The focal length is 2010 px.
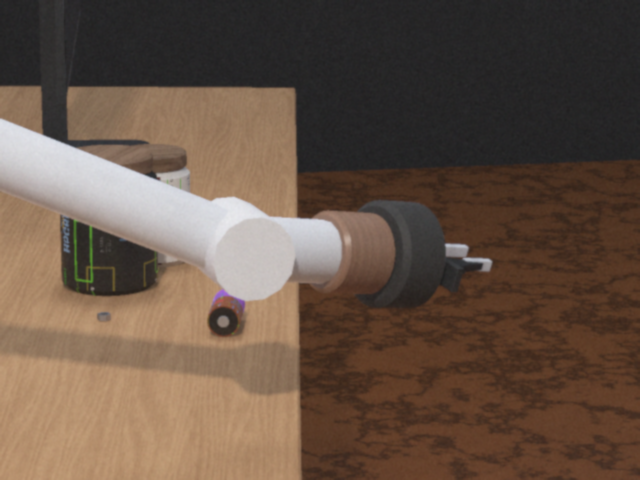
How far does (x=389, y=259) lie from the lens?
138.6 centimetres

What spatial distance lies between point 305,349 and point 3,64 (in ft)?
5.439

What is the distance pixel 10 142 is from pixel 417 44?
163.79 inches

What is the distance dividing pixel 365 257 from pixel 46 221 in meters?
0.635

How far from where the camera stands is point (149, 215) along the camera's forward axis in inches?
51.45

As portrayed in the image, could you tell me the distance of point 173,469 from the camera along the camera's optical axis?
50.81 inches

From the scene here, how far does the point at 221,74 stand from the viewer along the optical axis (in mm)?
5303

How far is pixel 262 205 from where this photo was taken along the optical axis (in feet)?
6.582

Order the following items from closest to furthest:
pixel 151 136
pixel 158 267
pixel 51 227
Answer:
1. pixel 158 267
2. pixel 51 227
3. pixel 151 136

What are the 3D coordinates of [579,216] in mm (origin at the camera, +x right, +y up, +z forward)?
(640, 58, 4955)

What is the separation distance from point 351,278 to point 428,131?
13.490 ft

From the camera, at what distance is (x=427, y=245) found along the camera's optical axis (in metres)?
1.395

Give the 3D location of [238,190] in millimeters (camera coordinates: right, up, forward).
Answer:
(-84, 51, 2070)

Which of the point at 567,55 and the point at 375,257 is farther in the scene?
the point at 567,55

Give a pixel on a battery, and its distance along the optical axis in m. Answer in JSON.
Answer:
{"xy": [225, 314], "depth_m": 1.566}

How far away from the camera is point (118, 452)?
132.0 cm

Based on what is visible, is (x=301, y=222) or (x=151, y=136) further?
(x=151, y=136)

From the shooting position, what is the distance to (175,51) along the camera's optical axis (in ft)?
17.264
